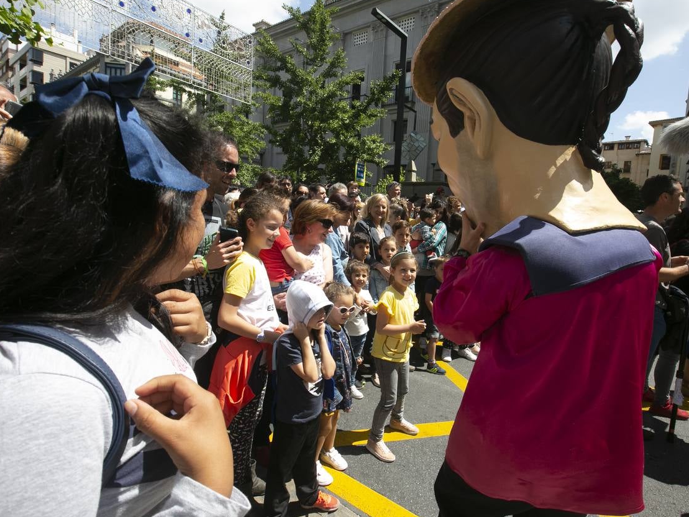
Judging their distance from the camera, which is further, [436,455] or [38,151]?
[436,455]

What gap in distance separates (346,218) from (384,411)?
2876mm

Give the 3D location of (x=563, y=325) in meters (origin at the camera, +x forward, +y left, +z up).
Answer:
(1.17, -0.61, -0.19)

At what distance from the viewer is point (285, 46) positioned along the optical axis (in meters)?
28.0

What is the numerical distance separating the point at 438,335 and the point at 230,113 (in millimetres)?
12438

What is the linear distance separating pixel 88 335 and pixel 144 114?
45 cm

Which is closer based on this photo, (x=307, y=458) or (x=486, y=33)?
(x=486, y=33)

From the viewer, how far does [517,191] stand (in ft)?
4.32

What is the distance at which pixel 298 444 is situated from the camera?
2.39 metres

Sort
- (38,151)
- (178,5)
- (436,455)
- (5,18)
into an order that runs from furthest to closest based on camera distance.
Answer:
(178,5) → (5,18) → (436,455) → (38,151)

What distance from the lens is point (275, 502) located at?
2.31 meters

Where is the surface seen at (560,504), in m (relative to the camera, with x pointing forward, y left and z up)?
(1.21, -0.62, -0.70)

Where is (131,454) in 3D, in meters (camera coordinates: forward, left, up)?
(0.76, 0.37, -0.34)

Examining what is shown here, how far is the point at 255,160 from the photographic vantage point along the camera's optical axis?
1146 inches

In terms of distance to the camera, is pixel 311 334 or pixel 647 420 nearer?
pixel 311 334

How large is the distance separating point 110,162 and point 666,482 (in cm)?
397

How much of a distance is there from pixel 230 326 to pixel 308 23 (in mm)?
16873

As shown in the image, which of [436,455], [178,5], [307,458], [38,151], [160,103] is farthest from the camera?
[178,5]

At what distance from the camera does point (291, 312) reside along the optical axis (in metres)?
2.48

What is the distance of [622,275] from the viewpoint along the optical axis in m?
1.20

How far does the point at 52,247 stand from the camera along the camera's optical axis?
0.72 meters

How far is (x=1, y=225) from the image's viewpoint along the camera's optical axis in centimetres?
75

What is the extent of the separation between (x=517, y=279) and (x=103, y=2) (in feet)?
28.7
